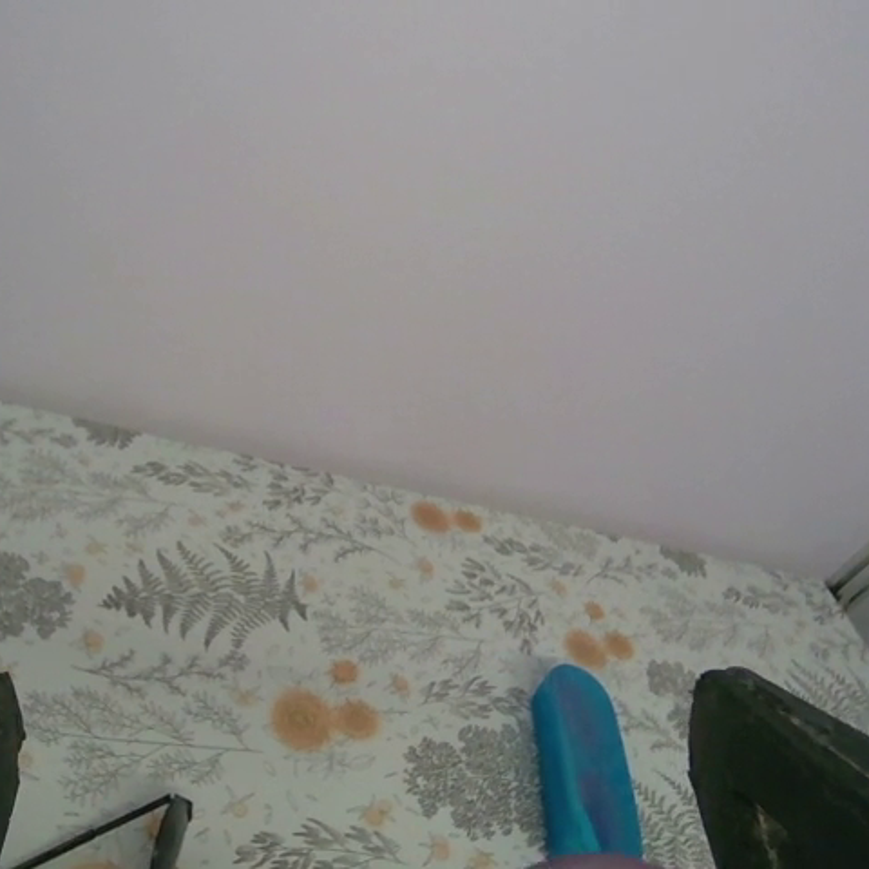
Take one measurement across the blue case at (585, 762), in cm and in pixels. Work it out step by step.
Real size ≈ 6.2 cm
Edge pixels: (540, 767), (625, 758)
Size in the image = √((625 − 540)² + (767 − 758)²) = 85 px
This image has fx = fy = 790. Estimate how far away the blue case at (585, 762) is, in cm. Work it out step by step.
Distance from the camera = focal length × real size / size in the image = 790 × 6.2 / 85 = 57.6 cm
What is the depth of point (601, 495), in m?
0.798
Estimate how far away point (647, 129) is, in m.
0.567
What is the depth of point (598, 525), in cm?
82.6
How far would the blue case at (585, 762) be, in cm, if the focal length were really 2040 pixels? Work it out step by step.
Distance from the camera = focal length × real size / size in the image = 2040 × 6.2 / 85 = 148.8 cm
